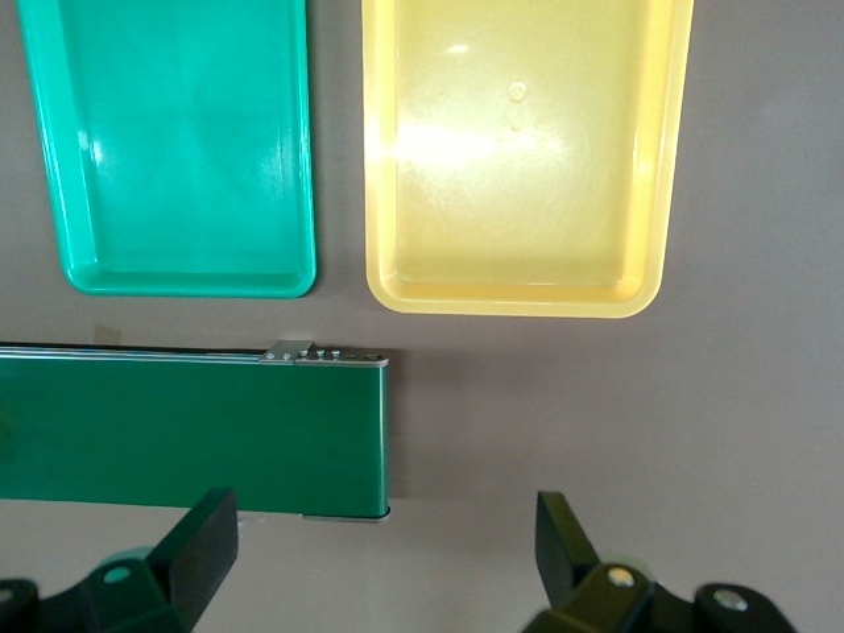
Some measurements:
To point right at the yellow tray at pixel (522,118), I need to shift 0.100 meters to the right and 0.203 meters up.
The forward distance from the fingertips along the tool axis to the yellow tray is 0.312 meters.
